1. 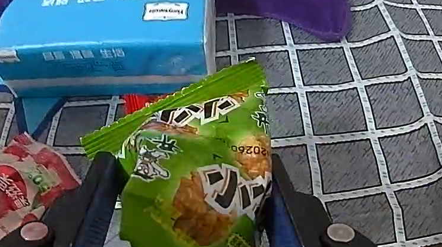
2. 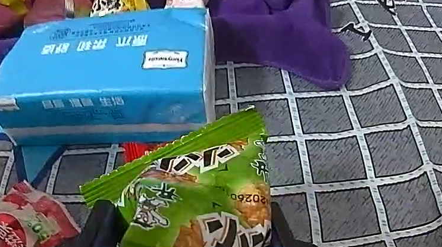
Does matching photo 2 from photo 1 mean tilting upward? yes
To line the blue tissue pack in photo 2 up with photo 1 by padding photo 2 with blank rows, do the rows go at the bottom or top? bottom
